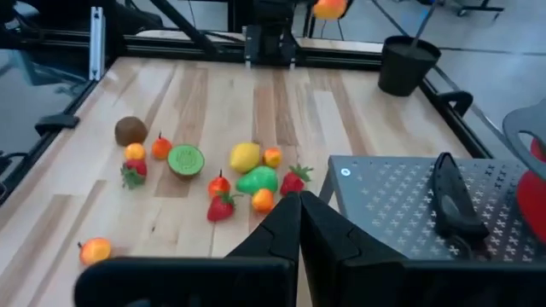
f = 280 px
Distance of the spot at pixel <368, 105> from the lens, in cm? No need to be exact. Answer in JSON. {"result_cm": 60}
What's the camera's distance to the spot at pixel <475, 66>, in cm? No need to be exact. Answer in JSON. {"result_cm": 291}
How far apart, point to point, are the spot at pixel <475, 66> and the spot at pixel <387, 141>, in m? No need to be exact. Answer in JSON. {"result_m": 3.21}
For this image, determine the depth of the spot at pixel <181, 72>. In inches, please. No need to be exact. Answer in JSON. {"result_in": 25}
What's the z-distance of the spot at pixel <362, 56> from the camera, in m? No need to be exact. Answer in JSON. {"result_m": 0.73}
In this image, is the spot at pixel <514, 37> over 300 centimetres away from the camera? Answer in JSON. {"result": true}
